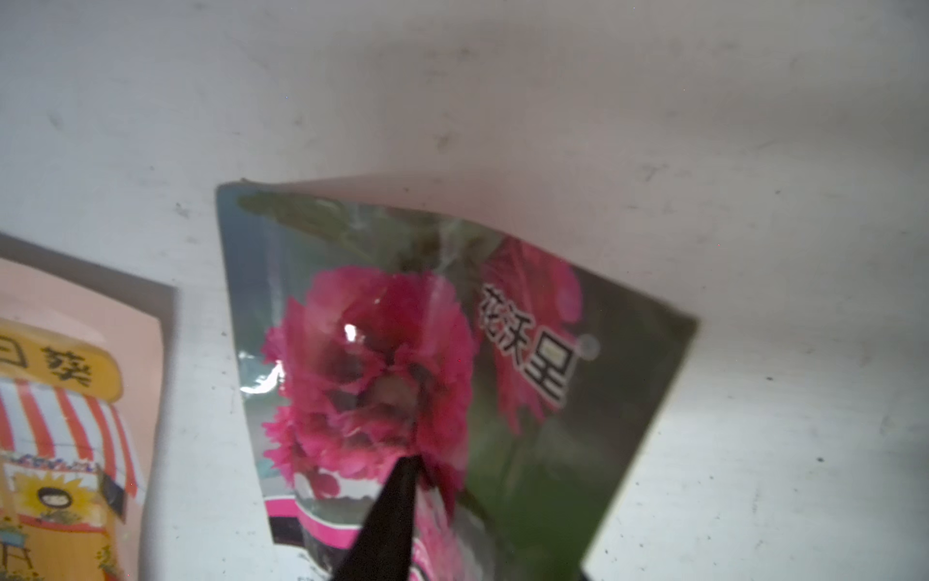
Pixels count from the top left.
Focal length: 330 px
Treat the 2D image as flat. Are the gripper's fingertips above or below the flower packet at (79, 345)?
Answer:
Below
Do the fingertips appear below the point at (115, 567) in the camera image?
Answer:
No
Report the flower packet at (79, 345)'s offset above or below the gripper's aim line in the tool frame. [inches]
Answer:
1.1 inches up
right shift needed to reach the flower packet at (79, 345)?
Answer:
No
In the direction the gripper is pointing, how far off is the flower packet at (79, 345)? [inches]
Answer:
0.7 inches
